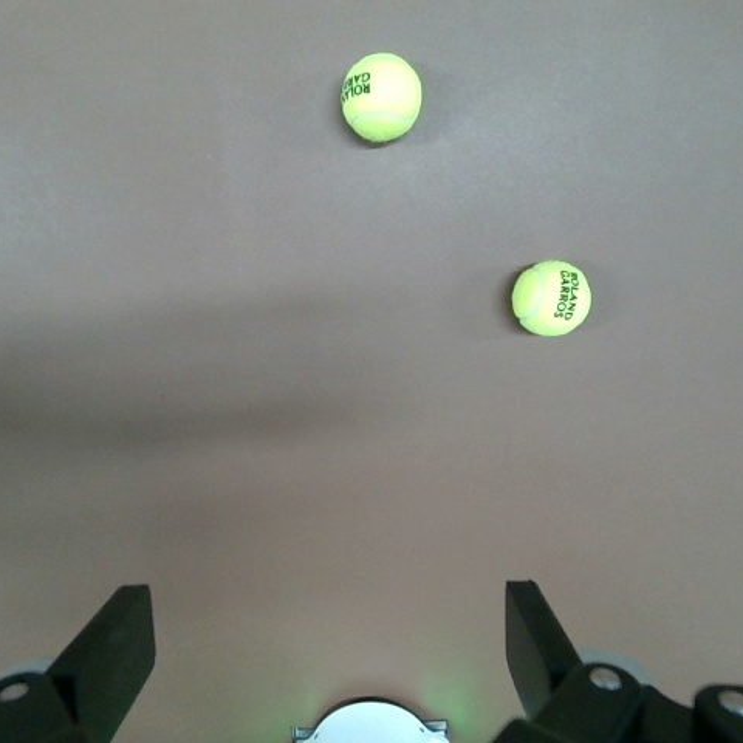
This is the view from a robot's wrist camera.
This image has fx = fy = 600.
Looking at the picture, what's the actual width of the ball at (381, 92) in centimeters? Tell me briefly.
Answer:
6.6 centimeters, roughly.
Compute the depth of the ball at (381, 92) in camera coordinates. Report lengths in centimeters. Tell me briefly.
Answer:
47.6 centimeters or so.
